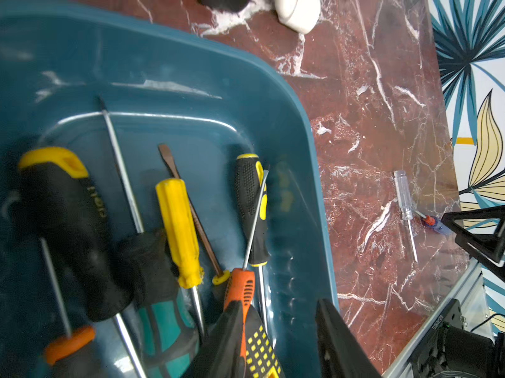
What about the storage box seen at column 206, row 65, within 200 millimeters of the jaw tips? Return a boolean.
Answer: True
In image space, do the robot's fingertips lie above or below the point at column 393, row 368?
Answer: Above
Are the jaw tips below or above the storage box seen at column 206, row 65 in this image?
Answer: Below
